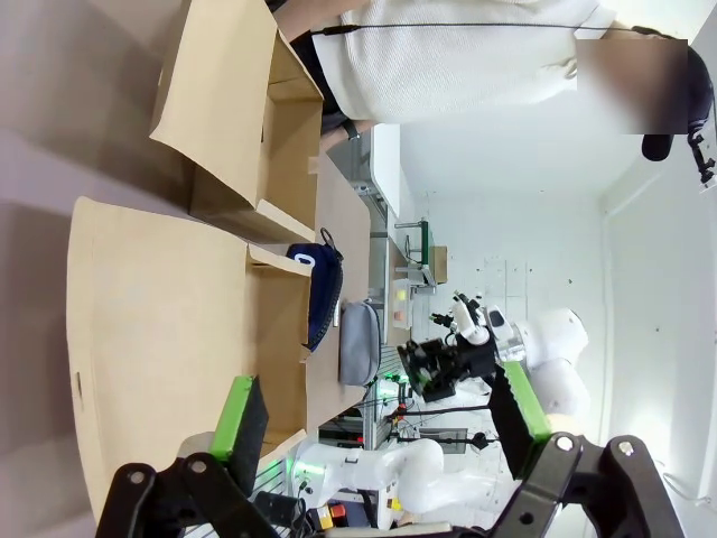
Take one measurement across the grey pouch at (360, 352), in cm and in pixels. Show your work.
True span ~ 20.9 cm
Endpoints: (360, 302), (360, 385)
Span in pixels = 385 - 302 = 83 px
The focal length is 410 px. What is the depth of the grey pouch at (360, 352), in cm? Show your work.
Distance = focal length * true span / span in pixels = 410 * 20.9 / 83 = 103.2 cm
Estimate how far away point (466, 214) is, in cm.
358.9
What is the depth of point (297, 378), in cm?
56.4
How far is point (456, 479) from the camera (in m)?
0.903
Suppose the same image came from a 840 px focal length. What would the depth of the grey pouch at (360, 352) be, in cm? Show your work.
Distance = focal length * true span / span in pixels = 840 * 20.9 / 83 = 211.5 cm
